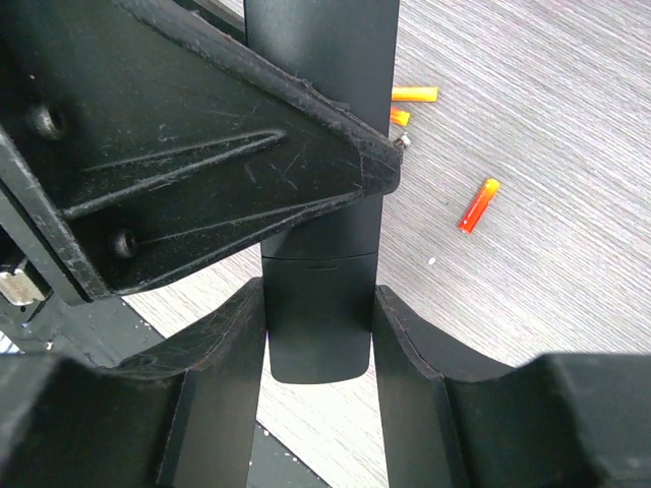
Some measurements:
[request] How far is the remote at pixel (317, 316) from me, looking through this camera (inches)? Roughly is fine. Tell me briefly.
[reply] About 5 inches.
[request] How far into the scene is pixel (401, 188), counting from the camera (inches)? Roughly is fine. Tell me briefly.
[reply] Somewhere near 12 inches.
[request] Who's farther from the camera here, pixel (261, 471) or pixel (17, 215)? Tell me briefly.
[reply] Pixel (261, 471).
[request] Determine whether pixel (298, 49) is positioned at a distance of less than 8 inches from the camera. Return a boolean.
[reply] true
[request] Find which of pixel (463, 92) and pixel (439, 376) lies farther from the camera. Answer in a sentence.
[reply] That would be pixel (463, 92).
[request] Camera distance of pixel (349, 262) (inches)? Roughly is fine. Tell me briefly.
[reply] Estimated at 5 inches.
